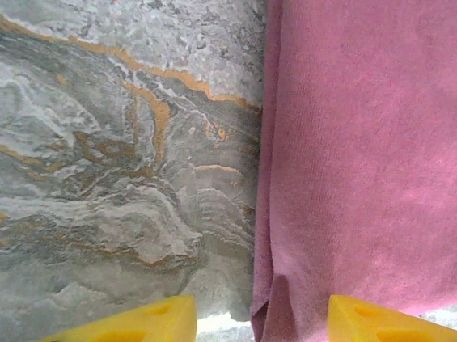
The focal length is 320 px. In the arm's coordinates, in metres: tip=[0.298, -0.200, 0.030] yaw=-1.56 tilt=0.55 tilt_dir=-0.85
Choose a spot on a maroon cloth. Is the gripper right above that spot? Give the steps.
Maroon cloth: pixel (385, 203)
Where the gripper would land: (242, 294)
Gap right in the image ~ 0.053 m
Gap up in the image ~ 0.028 m
Image right, in the arm's axes = (cos(yaw), sin(yaw)) = (cos(-1.56), sin(-1.56)) = (0.011, -1.000)
Image up, in the arm's axes = (-sin(yaw), cos(yaw)) = (1.000, 0.011)
Move = gap right * image right + gap up * image up = 0.053 * (0.011, -1.000) + 0.028 * (1.000, 0.011) = (0.029, -0.053) m
New position = tip + move = (0.298, -0.200) + (0.029, -0.053) = (0.327, -0.253) m
Length of the move = sqrt(0.029**2 + (-0.053)**2) = 0.060 m
Lined up (within 0.02 m)? 0.060 >= 0.02, so no
